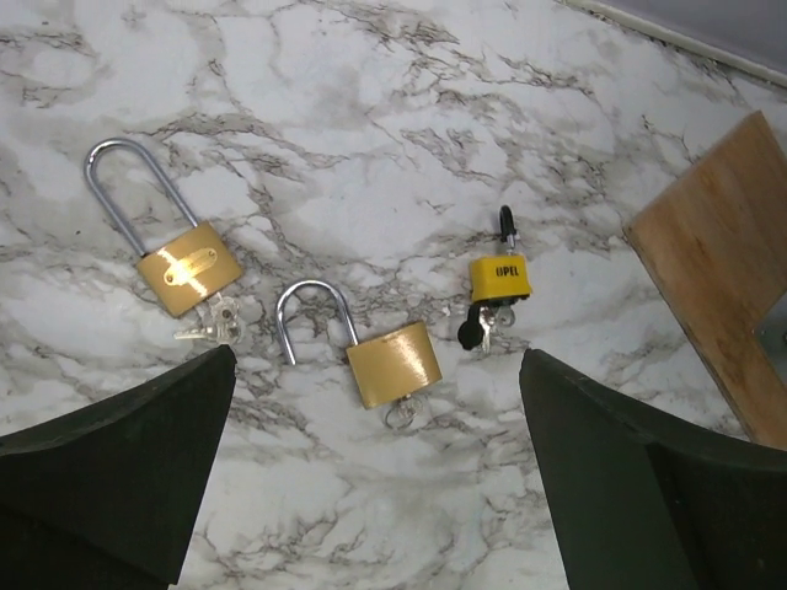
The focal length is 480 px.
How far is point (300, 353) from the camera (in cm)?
36.6
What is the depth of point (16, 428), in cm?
30.9
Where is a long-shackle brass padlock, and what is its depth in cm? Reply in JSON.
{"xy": [194, 264], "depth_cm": 32.9}
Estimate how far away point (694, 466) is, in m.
0.067
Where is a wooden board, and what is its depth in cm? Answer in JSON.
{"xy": [708, 240], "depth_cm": 48.0}
